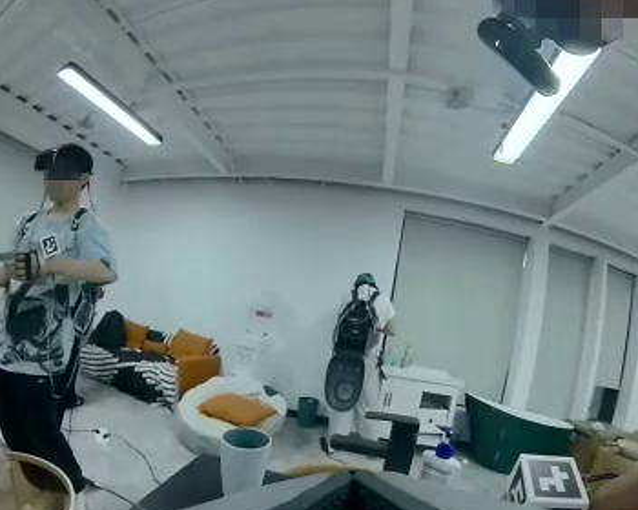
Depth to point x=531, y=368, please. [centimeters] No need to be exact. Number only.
232

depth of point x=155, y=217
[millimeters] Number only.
3766

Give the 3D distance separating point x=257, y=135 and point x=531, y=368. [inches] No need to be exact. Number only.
154

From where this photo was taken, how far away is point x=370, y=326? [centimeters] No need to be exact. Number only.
204

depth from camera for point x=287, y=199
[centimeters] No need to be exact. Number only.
343

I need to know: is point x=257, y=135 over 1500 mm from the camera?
Yes.

